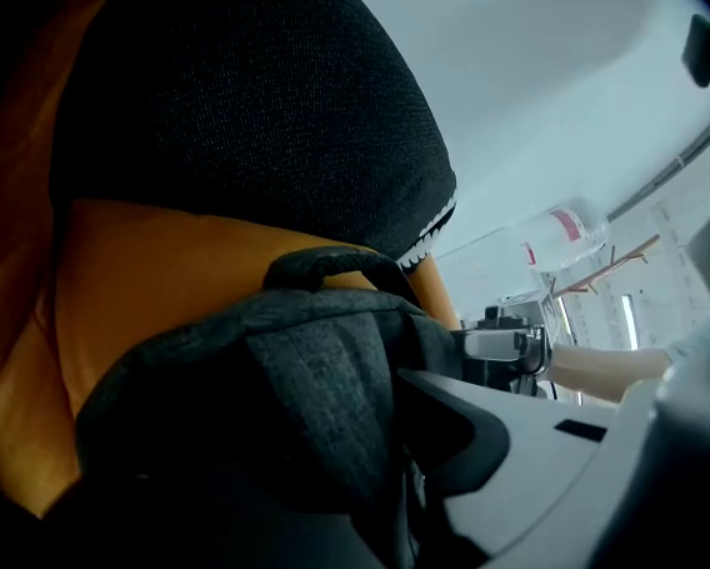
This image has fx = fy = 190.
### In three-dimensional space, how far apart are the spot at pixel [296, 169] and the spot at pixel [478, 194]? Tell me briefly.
roughly 53.9 centimetres

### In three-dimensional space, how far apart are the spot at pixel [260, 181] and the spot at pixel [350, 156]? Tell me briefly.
roughly 7.7 centimetres

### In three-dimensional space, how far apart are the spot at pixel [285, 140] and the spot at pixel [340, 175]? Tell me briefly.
roughly 5.8 centimetres

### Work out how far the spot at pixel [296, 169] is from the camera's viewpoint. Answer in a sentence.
It's 13.0 centimetres away.

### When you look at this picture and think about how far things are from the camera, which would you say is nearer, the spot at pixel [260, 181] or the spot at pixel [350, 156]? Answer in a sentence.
The closer one is the spot at pixel [260, 181].

